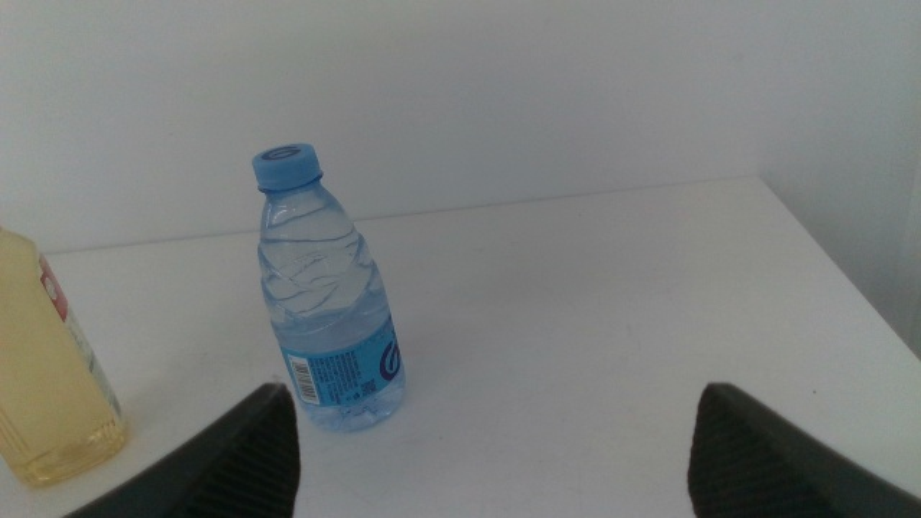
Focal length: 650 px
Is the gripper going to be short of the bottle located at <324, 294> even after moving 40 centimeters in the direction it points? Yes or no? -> no
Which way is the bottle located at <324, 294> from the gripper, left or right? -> Left, as far as I can tell.
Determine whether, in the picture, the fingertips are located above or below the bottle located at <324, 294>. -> In the picture, the fingertips are below the bottle located at <324, 294>.
